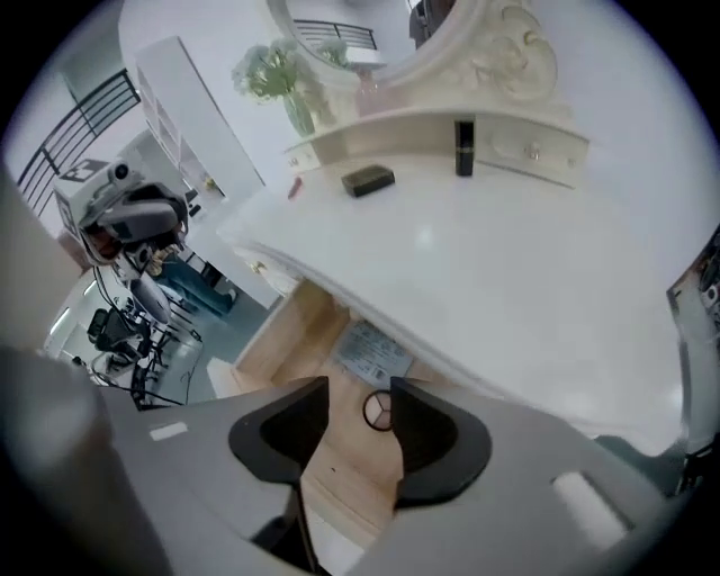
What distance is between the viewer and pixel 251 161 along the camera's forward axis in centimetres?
77.1

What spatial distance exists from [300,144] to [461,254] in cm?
49.2

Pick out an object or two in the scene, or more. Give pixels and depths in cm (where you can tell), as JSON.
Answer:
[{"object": "paper label", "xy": [371, 356], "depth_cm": 22.1}, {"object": "round compact", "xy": [378, 412]}]

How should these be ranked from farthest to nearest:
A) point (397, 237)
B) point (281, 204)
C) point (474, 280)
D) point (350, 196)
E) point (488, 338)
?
point (281, 204) > point (350, 196) > point (397, 237) > point (474, 280) > point (488, 338)

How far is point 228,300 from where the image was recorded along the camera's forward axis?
4.815ft

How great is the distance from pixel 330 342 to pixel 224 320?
1752mm

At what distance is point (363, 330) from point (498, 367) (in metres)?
0.186

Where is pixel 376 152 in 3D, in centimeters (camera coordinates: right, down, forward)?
(3.9, -34.5, 35.4)

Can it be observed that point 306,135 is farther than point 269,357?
Yes

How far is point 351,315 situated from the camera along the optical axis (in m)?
0.262

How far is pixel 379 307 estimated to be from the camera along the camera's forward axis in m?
0.115

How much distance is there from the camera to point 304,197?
284 millimetres

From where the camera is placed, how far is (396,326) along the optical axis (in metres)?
0.106

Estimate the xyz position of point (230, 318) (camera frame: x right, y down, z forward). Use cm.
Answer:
(-124.9, 27.2, 137.9)

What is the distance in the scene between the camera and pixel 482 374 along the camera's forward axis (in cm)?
7.5

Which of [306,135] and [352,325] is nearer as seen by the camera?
[352,325]

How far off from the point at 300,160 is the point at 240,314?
1.476 m

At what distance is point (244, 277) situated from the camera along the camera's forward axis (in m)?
1.052
